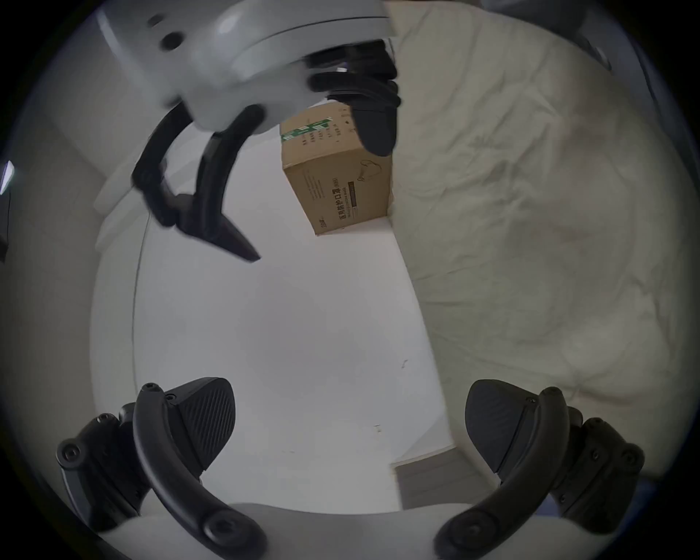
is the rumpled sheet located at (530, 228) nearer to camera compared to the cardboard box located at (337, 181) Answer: Yes.
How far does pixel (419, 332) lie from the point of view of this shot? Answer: ~109.7 cm.
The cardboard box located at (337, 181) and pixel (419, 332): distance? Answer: ~90.5 cm.
